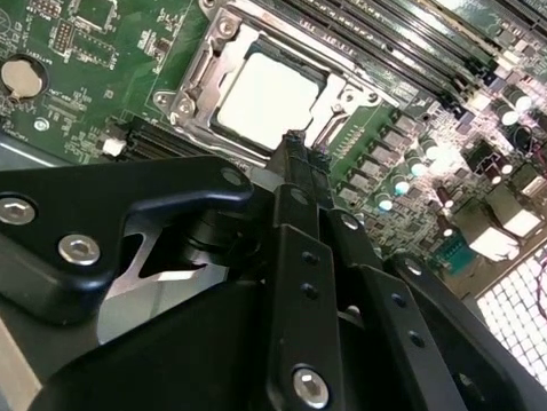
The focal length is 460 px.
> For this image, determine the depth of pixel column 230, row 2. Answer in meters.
Roughly 0.205m.
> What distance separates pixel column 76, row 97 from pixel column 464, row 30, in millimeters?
About 195mm.
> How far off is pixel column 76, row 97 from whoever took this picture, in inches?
9.2in or so.
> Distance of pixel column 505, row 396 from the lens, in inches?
3.4in.
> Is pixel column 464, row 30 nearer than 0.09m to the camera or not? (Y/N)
N
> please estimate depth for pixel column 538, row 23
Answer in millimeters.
Close to 203mm.
